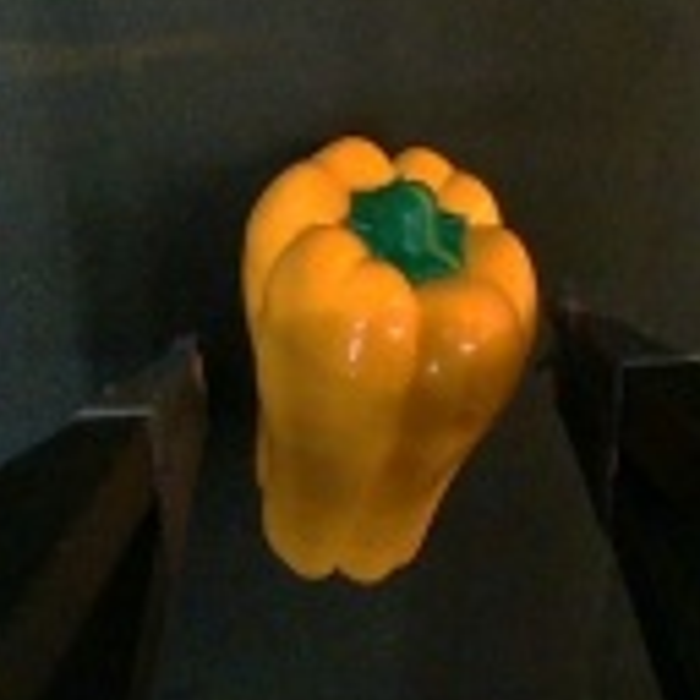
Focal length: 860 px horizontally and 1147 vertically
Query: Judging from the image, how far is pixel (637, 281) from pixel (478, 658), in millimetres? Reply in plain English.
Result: The straight-line distance between pixel (637, 281) and pixel (478, 658) is 74 mm.
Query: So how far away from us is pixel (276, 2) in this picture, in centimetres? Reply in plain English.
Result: The range from the camera to pixel (276, 2) is 15.0 cm.
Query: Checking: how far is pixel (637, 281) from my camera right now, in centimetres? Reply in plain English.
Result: The camera sees pixel (637, 281) at a depth of 18.3 cm.
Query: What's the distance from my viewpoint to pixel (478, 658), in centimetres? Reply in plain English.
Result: Pixel (478, 658) lies at roughly 20.2 cm from the camera.
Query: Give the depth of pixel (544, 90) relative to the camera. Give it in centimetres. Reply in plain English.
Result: Measured from the camera, pixel (544, 90) is 16.6 cm away.
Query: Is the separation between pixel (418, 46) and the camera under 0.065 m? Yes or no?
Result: no
